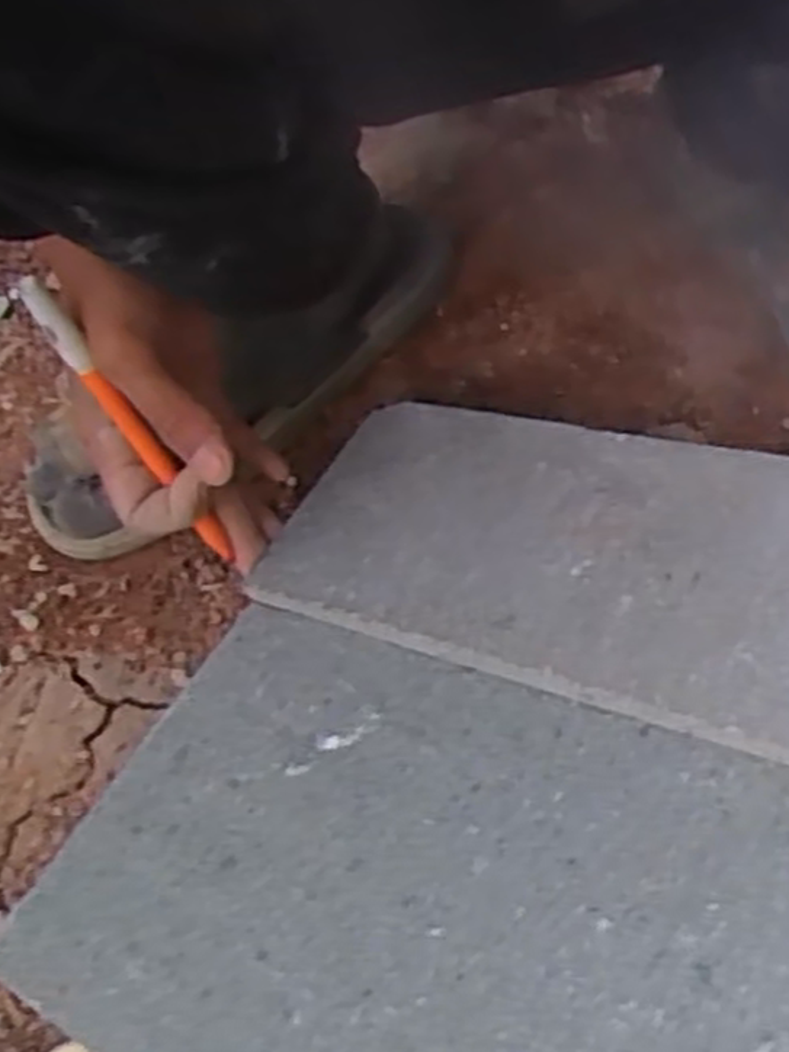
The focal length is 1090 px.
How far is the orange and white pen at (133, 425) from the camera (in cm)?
42.5
